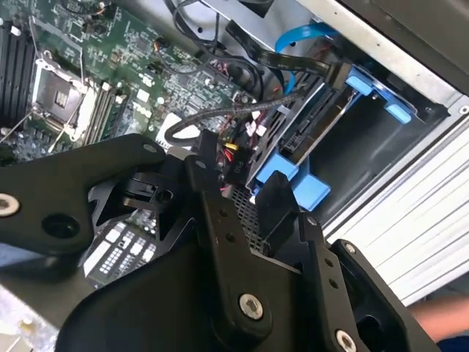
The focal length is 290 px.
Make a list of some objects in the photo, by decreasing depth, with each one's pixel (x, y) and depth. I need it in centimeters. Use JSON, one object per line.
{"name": "green motherboard", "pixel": [114, 48], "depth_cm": 33.4}
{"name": "blue flat cable", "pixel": [313, 31], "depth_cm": 16.0}

